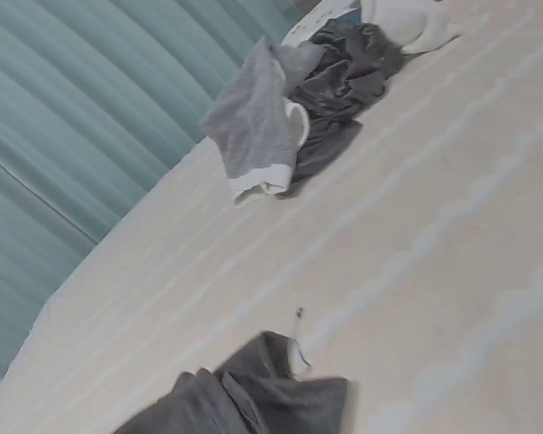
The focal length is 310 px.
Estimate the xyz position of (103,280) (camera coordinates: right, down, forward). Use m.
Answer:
(-0.418, 0.142, 0.694)

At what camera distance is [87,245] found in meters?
1.579

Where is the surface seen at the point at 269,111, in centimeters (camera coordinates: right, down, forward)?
(0.0, -12.6, 38.6)

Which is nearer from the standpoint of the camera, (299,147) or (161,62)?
(299,147)

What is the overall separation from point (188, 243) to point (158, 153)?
1.219 m

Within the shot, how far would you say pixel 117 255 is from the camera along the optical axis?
0.783m

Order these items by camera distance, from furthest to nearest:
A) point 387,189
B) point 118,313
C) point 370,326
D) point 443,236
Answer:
point 118,313, point 387,189, point 443,236, point 370,326

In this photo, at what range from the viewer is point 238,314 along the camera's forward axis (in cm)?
25.6

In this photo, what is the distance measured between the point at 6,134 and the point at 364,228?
1.786m

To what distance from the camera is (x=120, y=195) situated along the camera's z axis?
155.6 cm

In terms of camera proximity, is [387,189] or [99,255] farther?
[99,255]

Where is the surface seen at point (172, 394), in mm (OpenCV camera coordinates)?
(-67, 123, 186)

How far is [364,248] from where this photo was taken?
22.9 cm

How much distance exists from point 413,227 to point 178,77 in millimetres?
1507

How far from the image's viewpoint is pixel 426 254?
0.630 ft

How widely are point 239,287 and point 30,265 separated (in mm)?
1860

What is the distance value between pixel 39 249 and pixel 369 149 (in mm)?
1849

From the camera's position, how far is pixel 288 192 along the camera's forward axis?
378 mm

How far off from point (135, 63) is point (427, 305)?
5.276 ft

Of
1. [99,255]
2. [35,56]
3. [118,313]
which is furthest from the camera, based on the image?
[35,56]

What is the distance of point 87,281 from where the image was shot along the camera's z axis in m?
0.833

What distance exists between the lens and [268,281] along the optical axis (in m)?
0.269
